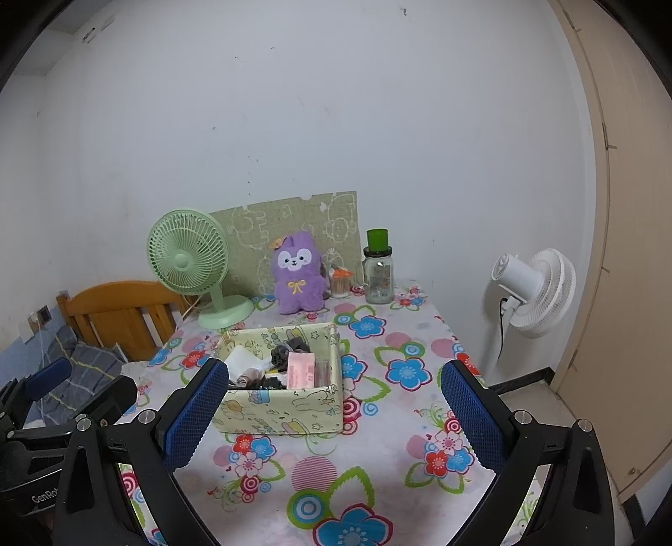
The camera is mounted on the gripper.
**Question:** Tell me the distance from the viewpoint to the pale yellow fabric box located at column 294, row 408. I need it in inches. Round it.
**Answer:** 12 in

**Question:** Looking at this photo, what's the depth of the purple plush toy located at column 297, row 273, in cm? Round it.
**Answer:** 65 cm

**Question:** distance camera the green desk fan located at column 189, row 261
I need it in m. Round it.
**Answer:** 0.52 m

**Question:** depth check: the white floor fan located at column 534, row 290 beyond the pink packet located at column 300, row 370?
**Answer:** yes

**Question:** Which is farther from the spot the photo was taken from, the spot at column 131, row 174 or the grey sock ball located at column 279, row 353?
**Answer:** the spot at column 131, row 174

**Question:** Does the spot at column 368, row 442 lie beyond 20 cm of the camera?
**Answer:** yes

